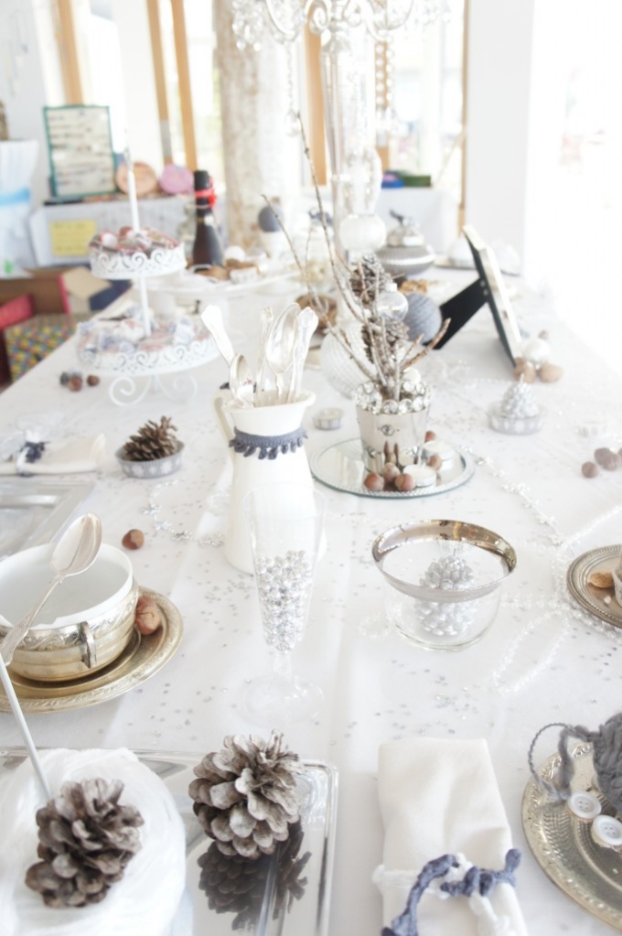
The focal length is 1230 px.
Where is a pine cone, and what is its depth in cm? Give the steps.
Location: (83, 844)
Opposite edges: (53, 906), (114, 780)
Size in pixels = √((114 - 53)² + (906 - 780)²) = 140 px
Physical size ≈ 9.0 cm
Depth = focal length · physical size / size in pixels = 1230 · 9.0 / 140 = 79.1 cm
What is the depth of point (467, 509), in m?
1.35
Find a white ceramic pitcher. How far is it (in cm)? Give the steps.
Location: (259, 466)
Opposite edges: (235, 565), (273, 406)
Size in pixels = √((273 - 235)² + (565 - 406)²) = 163 px
Physical size ≈ 15.9 cm
Depth = focal length · physical size / size in pixels = 1230 · 15.9 / 163 = 120.0 cm
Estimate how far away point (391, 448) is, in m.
1.39
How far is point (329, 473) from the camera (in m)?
1.45
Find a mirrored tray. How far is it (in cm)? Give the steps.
Location: (353, 472)
Opposite edges: (312, 466), (466, 479)
Size in pixels = √((466 - 312)² + (479 - 466)²) = 155 px
Physical size ≈ 18.3 cm
Depth = focal length · physical size / size in pixels = 1230 · 18.3 / 155 = 145.2 cm
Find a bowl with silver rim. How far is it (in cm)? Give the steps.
Location: (443, 579)
Opposite edges: (379, 570), (500, 588)
Size in pixels = √((500 - 379)² + (588 - 570)²) = 122 px
Physical size ≈ 11.0 cm
Depth = focal length · physical size / size in pixels = 1230 · 11.0 / 122 = 110.9 cm
